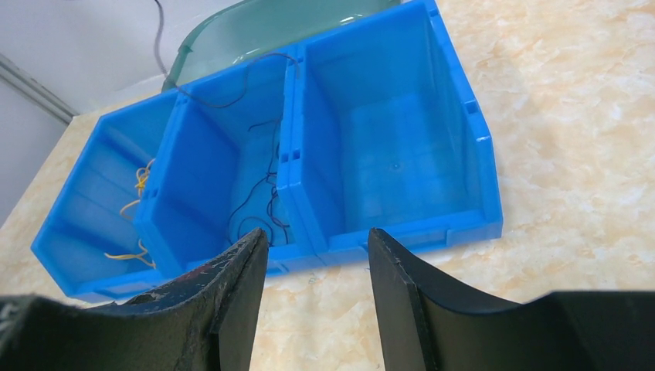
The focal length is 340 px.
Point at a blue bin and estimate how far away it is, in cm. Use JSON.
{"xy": [389, 162], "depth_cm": 38.2}
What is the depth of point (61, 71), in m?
0.717
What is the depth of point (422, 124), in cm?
39.5
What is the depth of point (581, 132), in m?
0.322
